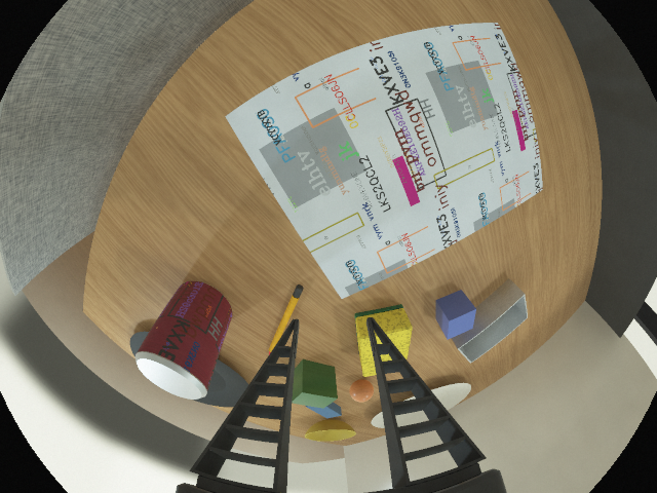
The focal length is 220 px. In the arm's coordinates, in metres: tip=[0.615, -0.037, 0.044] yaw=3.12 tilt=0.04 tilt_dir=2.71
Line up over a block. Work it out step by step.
Block: pixel (314, 384)
Spot straight below the gripper: (326, 256)
Error right in the image ≈ -0.019 m
Error up in the image ≈ -0.174 m
Image right, in the arm's axes = (cos(yaw), sin(yaw)) = (cos(3.12), sin(3.12)) = (-1.000, 0.022)
Image up, in the arm's axes = (-sin(yaw), cos(yaw)) = (-0.022, -1.000)
Move = error right × image right + error up × image up = -0.019 × (-1.000, 0.022) + (-0.174) × (-0.022, -1.000) = (0.023, 0.174) m
Target = tip + move = (0.615, -0.037) + (0.023, 0.174) = (0.638, 0.137) m
Distance to move = √(0.023² + 0.174²) = 0.176 m
Lined up already (within 0.02 m)? 0.176 ≥ 0.02, so no
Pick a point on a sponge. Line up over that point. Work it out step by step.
Sponge: pixel (392, 328)
Spot straight below the gripper: (326, 256)
Error right in the image ≈ 0.068 m
Error up in the image ≈ -0.071 m
Image right, in the arm's axes = (cos(yaw), sin(yaw)) = (cos(3.12), sin(3.12)) = (-1.000, 0.022)
Image up, in the arm's axes = (-sin(yaw), cos(yaw)) = (-0.022, -1.000)
Move = error right × image right + error up × image up = 0.068 × (-1.000, 0.022) + (-0.071) × (-0.022, -1.000) = (-0.066, 0.072) m
Target = tip + move = (0.615, -0.037) + (-0.066, 0.072) = (0.549, 0.035) m
Distance to move = √((-0.066)² + 0.072²) = 0.098 m
Lined up already (within 0.02 m)? 0.098 ≥ 0.02, so no
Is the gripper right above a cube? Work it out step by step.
Cube: pixel (455, 313)
Spot straight below the gripper: (326, 256)
Error right in the image ≈ 0.145 m
Error up in the image ≈ -0.065 m
Image right, in the arm's axes = (cos(yaw), sin(yaw)) = (cos(3.12), sin(3.12)) = (-1.000, 0.022)
Image up, in the arm's axes = (-sin(yaw), cos(yaw)) = (-0.022, -1.000)
Move = error right × image right + error up × image up = 0.145 × (-1.000, 0.022) + (-0.065) × (-0.022, -1.000) = (-0.144, 0.068) m
Target = tip + move = (0.615, -0.037) + (-0.144, 0.068) = (0.471, 0.031) m
Distance to move = √((-0.144)² + 0.068²) = 0.159 m
Lined up (within 0.02 m)? 0.159 ≥ 0.02, so no
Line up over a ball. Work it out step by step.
Ball: pixel (361, 390)
Spot straight below the gripper: (326, 256)
Error right in the image ≈ 0.051 m
Error up in the image ≈ -0.228 m
Image right, in the arm's axes = (cos(yaw), sin(yaw)) = (cos(3.12), sin(3.12)) = (-1.000, 0.022)
Image up, in the arm's axes = (-sin(yaw), cos(yaw)) = (-0.022, -1.000)
Move = error right × image right + error up × image up = 0.051 × (-1.000, 0.022) + (-0.228) × (-0.022, -1.000) = (-0.046, 0.229) m
Target = tip + move = (0.615, -0.037) + (-0.046, 0.229) = (0.569, 0.192) m
Distance to move = √((-0.046)² + 0.229²) = 0.234 m
Lined up already (within 0.02 m)? 0.234 ≥ 0.02, so no
